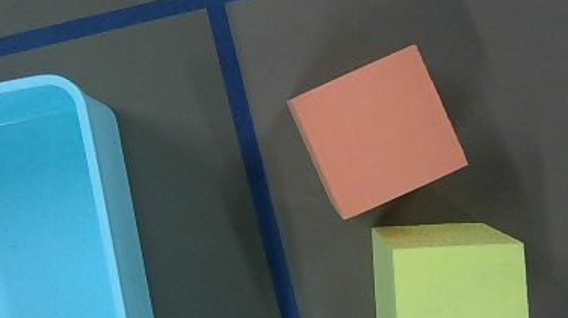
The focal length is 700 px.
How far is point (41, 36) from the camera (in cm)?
38.0
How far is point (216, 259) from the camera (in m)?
0.381
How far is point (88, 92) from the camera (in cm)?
38.1
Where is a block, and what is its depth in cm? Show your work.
Pixel: (452, 281)
Endpoints: (377, 308), (526, 301)
Apparent span = √((526 - 377)² + (308 - 301)²) = 149 px
Actual span ≈ 7.2 cm
Depth = focal length · actual span / apparent span = 700 · 7.2 / 149 = 33.8 cm
